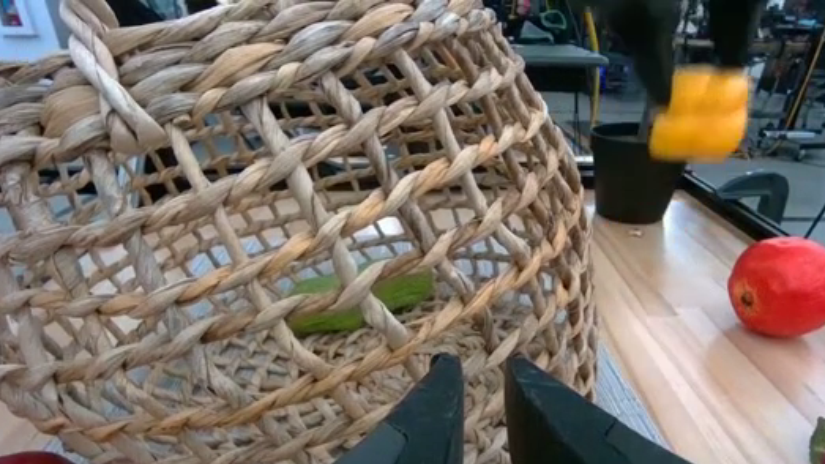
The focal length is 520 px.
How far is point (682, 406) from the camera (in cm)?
31.9
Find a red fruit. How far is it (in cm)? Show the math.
Location: (786, 281)
Opposite edges: (774, 239), (799, 335)
Apparent size = √((799 - 774)² + (335 - 239)²) = 99 px
Real size ≈ 7.3 cm
Depth = focal length × real size / apparent size = 520 × 7.3 / 99 = 38.3 cm
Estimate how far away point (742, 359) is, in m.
0.364
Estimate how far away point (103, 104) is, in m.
0.118
